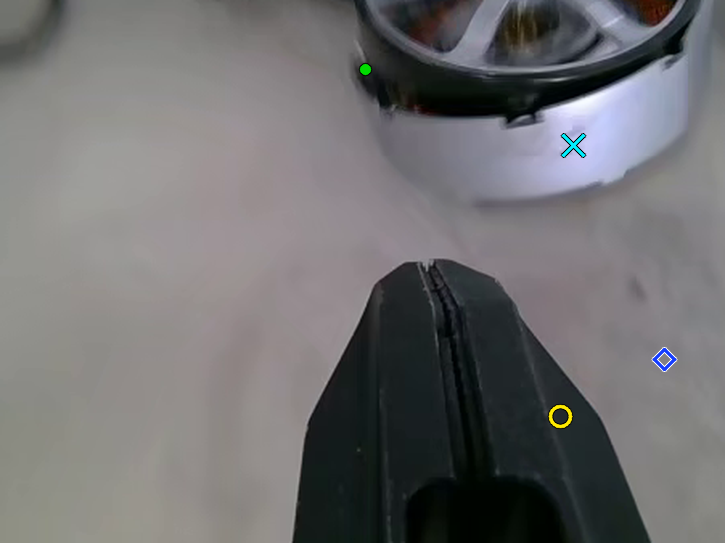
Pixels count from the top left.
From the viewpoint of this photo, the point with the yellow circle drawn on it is 6.4 cm away.
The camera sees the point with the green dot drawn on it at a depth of 17.0 cm.
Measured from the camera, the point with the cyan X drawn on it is 15.1 cm away.
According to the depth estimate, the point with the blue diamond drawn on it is 14.6 cm from the camera.
